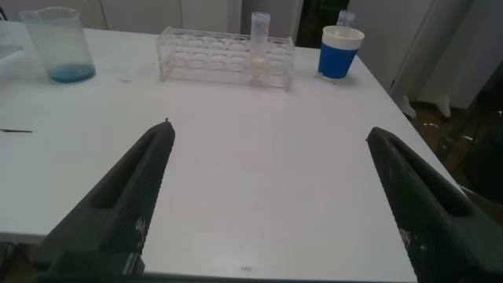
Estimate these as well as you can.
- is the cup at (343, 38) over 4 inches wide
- no
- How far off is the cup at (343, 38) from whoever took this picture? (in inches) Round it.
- Depth: 18 inches.
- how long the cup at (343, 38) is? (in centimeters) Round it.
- Best guess, 10 centimeters.
